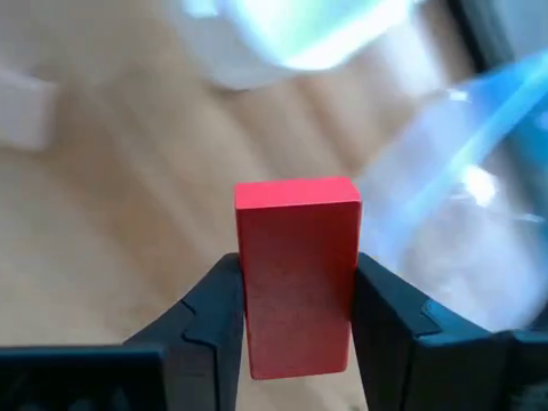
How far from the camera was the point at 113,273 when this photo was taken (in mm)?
190

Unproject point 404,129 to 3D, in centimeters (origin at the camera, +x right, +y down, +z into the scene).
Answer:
(9.5, -5.5, 27.4)

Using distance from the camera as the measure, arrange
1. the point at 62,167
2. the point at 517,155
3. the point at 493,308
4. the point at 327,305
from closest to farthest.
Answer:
1. the point at 327,305
2. the point at 62,167
3. the point at 517,155
4. the point at 493,308

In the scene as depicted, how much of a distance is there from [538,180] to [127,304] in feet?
1.05

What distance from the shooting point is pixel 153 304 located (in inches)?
7.90

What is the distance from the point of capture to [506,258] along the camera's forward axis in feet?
1.11

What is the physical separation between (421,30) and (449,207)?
13.6cm

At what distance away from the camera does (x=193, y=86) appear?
0.669 ft

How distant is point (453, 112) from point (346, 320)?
0.25 m

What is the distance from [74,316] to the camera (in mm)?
183

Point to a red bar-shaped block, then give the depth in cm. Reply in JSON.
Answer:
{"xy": [296, 274], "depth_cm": 9.2}

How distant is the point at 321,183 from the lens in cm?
9.7

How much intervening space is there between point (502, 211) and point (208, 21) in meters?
0.29

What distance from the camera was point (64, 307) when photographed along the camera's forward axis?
180mm

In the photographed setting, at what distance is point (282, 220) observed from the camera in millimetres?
86

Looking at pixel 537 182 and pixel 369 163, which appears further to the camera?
pixel 537 182

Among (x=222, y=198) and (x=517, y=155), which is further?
(x=517, y=155)

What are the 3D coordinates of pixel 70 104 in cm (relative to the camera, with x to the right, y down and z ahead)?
(-10.0, -5.0, 17.6)
